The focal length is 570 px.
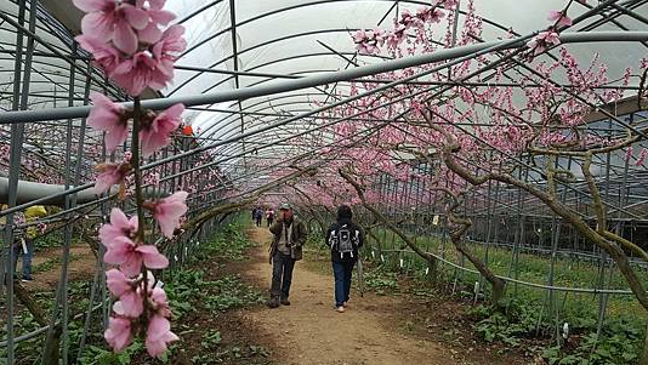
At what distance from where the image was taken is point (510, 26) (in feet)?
18.3

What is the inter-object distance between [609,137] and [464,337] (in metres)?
3.06

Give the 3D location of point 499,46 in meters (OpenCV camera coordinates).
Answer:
(0.50, -0.39, 1.63)

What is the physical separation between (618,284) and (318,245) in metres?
10.9

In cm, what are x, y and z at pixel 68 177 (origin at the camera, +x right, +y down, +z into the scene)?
(-147, -3, 332)

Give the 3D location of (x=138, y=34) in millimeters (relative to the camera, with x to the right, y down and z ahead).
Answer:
(-179, -143, 553)

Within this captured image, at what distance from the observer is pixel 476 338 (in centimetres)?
628

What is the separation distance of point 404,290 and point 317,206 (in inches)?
517

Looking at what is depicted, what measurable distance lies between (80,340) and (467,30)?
3.90m

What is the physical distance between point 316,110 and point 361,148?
6777 millimetres

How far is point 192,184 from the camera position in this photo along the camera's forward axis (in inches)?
409

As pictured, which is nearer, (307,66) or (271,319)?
(271,319)

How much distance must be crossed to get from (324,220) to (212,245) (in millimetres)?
8209

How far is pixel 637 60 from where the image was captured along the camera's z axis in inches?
231

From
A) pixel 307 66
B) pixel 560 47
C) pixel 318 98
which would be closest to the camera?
pixel 560 47

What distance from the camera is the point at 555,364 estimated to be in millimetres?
5254

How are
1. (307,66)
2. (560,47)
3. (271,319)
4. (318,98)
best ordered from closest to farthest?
(560,47) → (271,319) → (307,66) → (318,98)

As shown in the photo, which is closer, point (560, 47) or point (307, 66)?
point (560, 47)

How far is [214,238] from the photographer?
17.7 metres

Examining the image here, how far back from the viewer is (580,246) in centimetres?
1654

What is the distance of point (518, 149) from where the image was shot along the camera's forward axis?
280 inches

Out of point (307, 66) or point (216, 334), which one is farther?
point (307, 66)

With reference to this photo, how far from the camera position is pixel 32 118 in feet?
4.47
